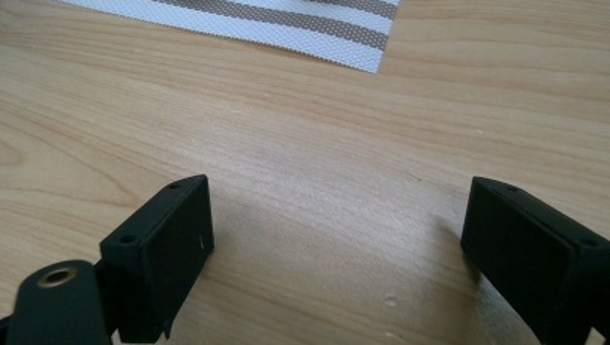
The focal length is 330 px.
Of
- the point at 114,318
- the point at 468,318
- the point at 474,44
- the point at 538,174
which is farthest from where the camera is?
the point at 474,44

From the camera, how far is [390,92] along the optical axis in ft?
0.435

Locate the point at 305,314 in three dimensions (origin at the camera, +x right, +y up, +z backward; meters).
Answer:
(0.000, -0.041, -0.093)

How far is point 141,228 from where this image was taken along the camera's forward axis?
0.062m

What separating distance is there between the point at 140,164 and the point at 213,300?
5.7cm

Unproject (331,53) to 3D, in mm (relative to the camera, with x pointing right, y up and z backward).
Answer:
(12, 53, -143)

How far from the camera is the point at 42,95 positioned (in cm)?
13.4

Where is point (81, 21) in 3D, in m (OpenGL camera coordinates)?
(-0.107, 0.072, -0.156)

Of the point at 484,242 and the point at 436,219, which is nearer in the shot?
the point at 484,242

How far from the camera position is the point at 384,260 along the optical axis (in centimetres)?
10.0

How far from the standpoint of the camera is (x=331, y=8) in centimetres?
15.8

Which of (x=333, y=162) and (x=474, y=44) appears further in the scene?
(x=474, y=44)

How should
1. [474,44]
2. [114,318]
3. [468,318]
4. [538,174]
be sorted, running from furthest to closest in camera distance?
[474,44] > [538,174] > [468,318] > [114,318]

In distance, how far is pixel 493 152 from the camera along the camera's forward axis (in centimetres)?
11.8

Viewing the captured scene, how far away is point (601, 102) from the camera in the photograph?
129 mm

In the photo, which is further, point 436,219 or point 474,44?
point 474,44

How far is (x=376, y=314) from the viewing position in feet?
0.305

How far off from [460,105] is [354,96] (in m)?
0.043

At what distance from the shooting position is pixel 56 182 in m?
0.115

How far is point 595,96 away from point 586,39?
0.036m

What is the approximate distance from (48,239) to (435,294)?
0.122 m

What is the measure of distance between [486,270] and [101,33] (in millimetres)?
181
